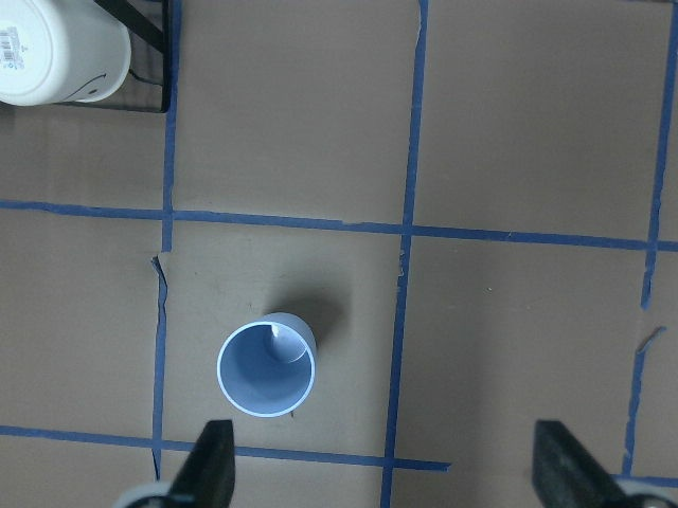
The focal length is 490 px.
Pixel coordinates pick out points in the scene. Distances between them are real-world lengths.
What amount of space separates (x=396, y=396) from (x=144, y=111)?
37.9cm

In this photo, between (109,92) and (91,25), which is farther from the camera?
(109,92)

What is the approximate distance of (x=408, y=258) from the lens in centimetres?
48.9

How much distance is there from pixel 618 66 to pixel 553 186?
0.130 metres

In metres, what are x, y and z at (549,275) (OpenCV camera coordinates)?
(0.205, 0.020, 0.486)

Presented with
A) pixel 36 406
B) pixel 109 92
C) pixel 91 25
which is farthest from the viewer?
pixel 36 406

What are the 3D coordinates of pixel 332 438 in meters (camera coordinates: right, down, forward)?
(-0.010, 0.187, 0.503)

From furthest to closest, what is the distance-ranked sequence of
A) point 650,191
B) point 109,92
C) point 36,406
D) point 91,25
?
point 36,406, point 650,191, point 109,92, point 91,25

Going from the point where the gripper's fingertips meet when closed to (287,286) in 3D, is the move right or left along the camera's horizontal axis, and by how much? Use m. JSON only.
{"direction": "left", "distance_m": 0.067}

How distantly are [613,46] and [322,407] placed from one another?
45.6 centimetres

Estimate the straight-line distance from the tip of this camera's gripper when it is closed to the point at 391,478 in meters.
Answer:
0.386

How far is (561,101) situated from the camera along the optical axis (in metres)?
0.475

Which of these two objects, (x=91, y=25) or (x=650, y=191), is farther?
(x=650, y=191)

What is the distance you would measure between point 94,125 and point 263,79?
17.4cm

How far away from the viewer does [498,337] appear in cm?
49.1

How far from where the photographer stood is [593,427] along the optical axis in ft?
1.620

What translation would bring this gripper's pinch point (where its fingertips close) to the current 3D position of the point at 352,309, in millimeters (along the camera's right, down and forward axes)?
(-2, -3, 334)

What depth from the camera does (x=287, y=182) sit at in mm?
488

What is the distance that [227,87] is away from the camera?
0.483 m

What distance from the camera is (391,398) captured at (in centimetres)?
49.9

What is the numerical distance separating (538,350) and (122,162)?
45.6cm

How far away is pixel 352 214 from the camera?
488mm

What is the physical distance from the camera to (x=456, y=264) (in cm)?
48.8

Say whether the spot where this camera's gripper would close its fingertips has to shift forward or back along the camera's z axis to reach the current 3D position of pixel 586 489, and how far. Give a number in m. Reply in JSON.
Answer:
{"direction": "back", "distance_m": 0.047}

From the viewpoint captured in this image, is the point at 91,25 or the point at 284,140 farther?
the point at 284,140

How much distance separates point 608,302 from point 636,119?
0.180 metres

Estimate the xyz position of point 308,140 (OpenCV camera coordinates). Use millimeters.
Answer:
(-33, -114, 484)
